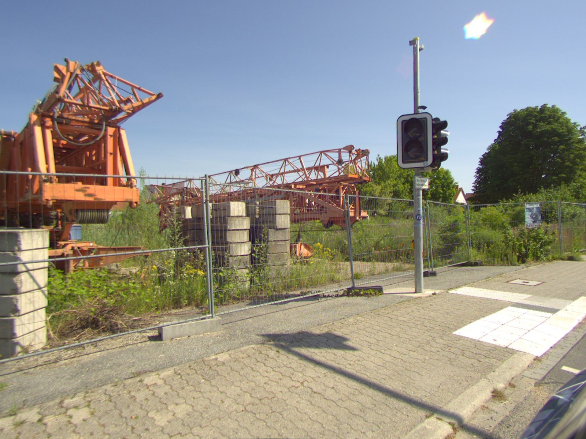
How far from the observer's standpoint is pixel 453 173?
228 feet

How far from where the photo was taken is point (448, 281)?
8.53 m

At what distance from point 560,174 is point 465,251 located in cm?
3716

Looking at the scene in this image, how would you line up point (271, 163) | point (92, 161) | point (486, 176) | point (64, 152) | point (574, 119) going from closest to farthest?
1. point (92, 161)
2. point (64, 152)
3. point (271, 163)
4. point (574, 119)
5. point (486, 176)

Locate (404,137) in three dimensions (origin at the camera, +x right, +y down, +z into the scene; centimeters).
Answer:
(214, -153, 717)

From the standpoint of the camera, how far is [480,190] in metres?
60.8

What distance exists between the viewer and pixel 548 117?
4355 centimetres

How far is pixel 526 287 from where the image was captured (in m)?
7.60

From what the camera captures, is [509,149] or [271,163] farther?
[509,149]

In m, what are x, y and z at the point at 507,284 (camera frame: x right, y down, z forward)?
(4.55, 1.32, 8.02)

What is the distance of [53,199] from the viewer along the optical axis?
437 centimetres

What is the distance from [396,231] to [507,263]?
16.7 feet

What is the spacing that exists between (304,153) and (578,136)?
137 feet

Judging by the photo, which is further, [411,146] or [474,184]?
[474,184]

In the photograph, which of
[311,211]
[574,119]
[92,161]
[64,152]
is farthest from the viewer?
[574,119]

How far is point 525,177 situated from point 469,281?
42.1 m

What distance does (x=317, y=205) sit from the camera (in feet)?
40.2

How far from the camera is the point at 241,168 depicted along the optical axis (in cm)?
1575

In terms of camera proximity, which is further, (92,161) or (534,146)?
(534,146)

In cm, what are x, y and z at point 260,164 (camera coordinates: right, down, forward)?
(-135, -218, 1487)

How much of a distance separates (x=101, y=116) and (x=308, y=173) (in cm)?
835

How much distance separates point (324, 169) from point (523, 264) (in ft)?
22.9

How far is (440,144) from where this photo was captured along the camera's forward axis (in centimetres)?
719
